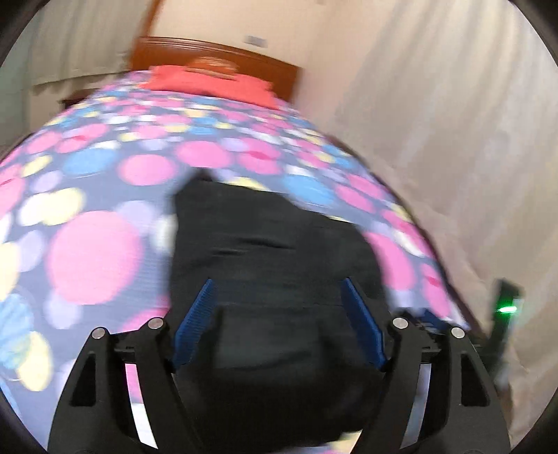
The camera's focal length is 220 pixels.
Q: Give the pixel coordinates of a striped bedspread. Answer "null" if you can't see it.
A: null
